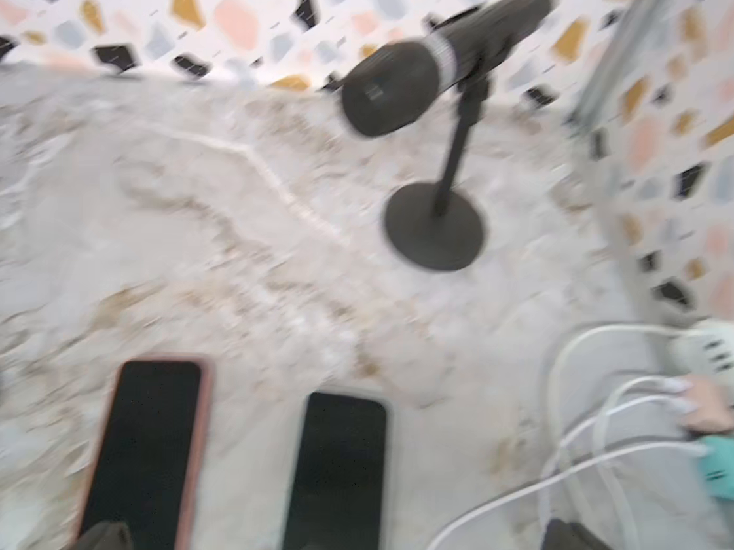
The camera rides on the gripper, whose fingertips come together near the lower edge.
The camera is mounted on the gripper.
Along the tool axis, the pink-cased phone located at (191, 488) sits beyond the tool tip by 0.16 m.
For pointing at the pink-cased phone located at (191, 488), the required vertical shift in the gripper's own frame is down.
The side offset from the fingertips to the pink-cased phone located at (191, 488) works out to 0.11 m to the left.
